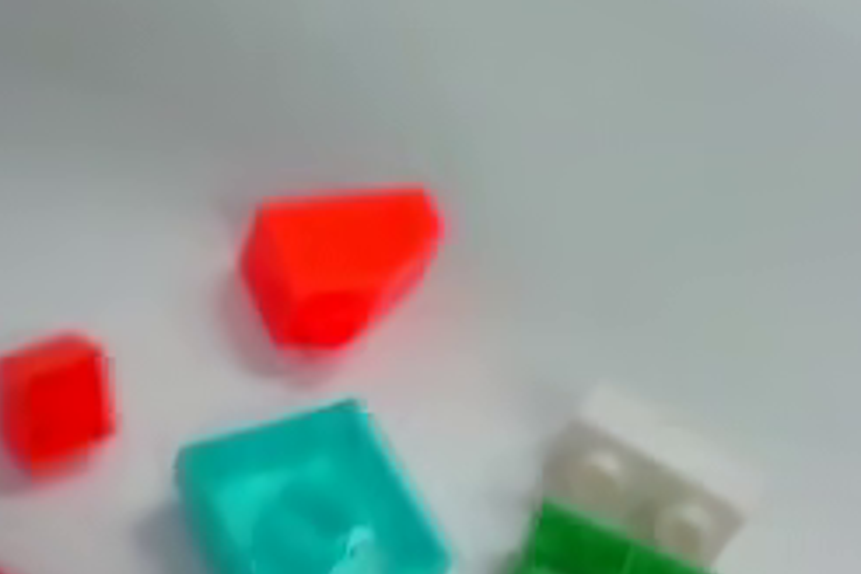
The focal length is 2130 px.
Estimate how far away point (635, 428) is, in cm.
33.8
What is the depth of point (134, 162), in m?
0.364
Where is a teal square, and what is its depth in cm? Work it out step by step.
Location: (313, 530)
Opposite edges: (211, 568), (399, 474)
Apparent size = sqrt((399 - 211)^2 + (568 - 474)^2) = 210 px
Actual size: about 3.3 cm
Distance = focal length * actual size / apparent size = 2130 * 3.3 / 210 = 33.5 cm
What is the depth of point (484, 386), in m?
0.354
